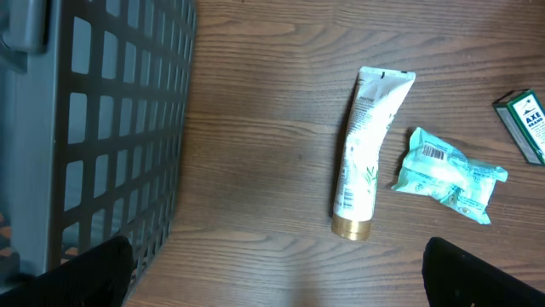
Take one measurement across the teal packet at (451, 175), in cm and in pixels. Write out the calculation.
Actual size ~ 6.7 cm
Opposite edges: (441, 203), (461, 152)
Apparent size = sqrt((461 - 441)**2 + (203 - 152)**2) = 55 px
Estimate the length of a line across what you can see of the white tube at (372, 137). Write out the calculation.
Actual size ~ 20.3 cm
Opposite edges: (350, 238), (388, 70)
Apparent size = sqrt((388 - 350)**2 + (238 - 70)**2) = 172 px
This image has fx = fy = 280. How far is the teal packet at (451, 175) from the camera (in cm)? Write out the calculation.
Distance from the camera = focal length * actual size / apparent size = 280 * 6.7 / 55 = 34.1 cm
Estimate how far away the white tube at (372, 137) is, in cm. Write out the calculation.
Distance from the camera = focal length * actual size / apparent size = 280 * 20.3 / 172 = 33.0 cm
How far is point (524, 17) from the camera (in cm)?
33.3
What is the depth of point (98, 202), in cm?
17.3
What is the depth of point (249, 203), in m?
0.386
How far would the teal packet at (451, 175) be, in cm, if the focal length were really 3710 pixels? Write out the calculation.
Distance from the camera = focal length * actual size / apparent size = 3710 * 6.7 / 55 = 451.9 cm
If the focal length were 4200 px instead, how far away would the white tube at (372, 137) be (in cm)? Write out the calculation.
Distance from the camera = focal length * actual size / apparent size = 4200 * 20.3 / 172 = 495.7 cm
